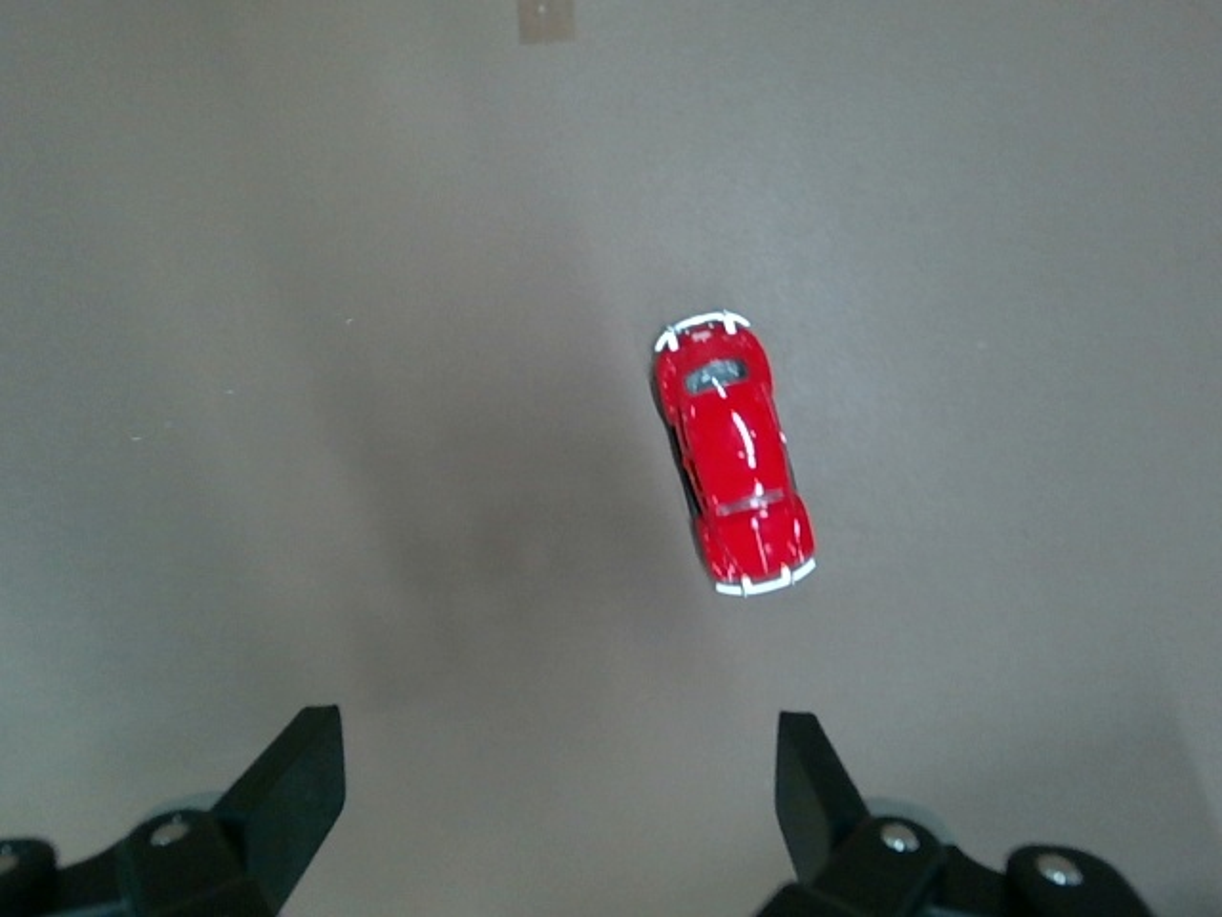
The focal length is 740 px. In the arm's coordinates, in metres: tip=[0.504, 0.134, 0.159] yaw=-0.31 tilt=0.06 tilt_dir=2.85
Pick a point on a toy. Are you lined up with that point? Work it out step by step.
Toy: pixel (711, 363)
Spot straight below the gripper: (610, 555)
Offset right in the picture ~ 0.041 m
Offset up in the picture ~ 0.081 m
Picture right, in the arm's axes = (cos(yaw), sin(yaw)) = (cos(-0.31), sin(-0.31)) = (0.952, -0.305)
Picture up, in the arm's axes = (-sin(yaw), cos(yaw)) = (0.305, 0.952)
Move = offset right * picture right + offset up * picture up = 0.041 * (0.952, -0.305) + 0.081 * (0.305, 0.952) = (0.064, 0.065) m
Goal = tip + move = (0.504, 0.134) + (0.064, 0.065) = (0.568, 0.199) m
Length of the move = sqrt(0.064**2 + 0.065**2) = 0.091 m
Lined up (within 0.02 m)? 0.091 >= 0.02, so no
